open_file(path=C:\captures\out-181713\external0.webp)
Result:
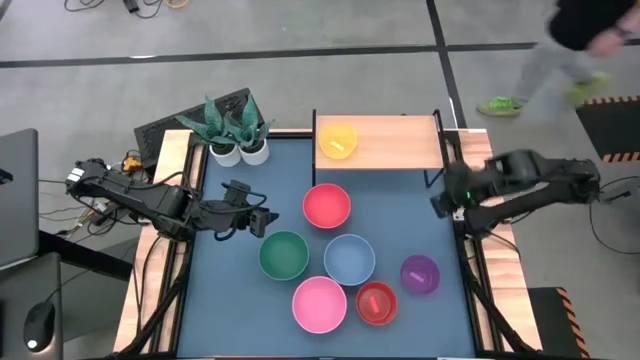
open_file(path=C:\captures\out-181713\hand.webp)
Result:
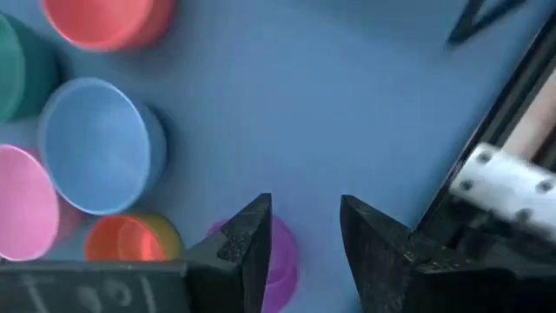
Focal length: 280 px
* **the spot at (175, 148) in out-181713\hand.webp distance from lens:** 348 millimeters
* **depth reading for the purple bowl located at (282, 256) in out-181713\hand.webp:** 305 millimeters
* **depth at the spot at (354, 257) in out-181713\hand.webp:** 88 millimeters
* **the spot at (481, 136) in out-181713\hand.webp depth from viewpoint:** 249 millimeters
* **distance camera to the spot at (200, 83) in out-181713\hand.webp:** 335 millimeters
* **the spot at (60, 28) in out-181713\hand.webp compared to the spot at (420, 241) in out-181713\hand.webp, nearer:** the spot at (420, 241) in out-181713\hand.webp
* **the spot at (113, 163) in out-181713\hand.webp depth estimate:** 370 millimeters
